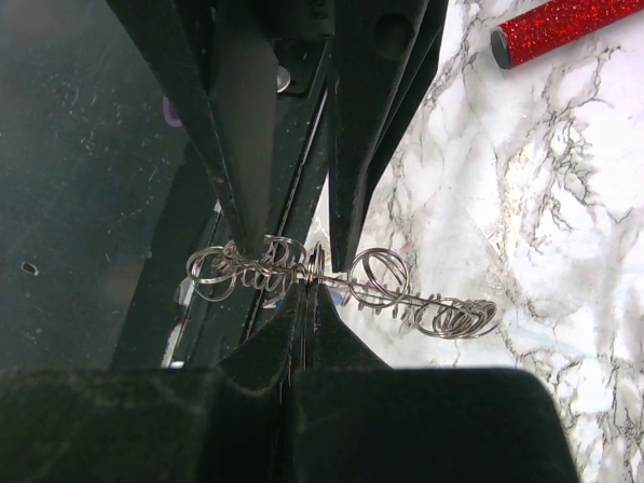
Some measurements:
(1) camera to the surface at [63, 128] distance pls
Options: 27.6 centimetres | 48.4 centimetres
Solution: 48.4 centimetres
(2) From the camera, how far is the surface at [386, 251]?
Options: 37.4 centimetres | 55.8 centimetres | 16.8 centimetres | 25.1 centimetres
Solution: 37.4 centimetres
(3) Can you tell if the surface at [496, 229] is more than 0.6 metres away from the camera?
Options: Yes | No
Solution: No
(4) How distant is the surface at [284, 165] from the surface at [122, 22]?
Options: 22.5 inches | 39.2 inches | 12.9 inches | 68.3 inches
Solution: 12.9 inches
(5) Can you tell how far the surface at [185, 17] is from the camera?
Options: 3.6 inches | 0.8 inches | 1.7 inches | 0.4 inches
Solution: 3.6 inches
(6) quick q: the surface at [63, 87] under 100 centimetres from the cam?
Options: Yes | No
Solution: Yes
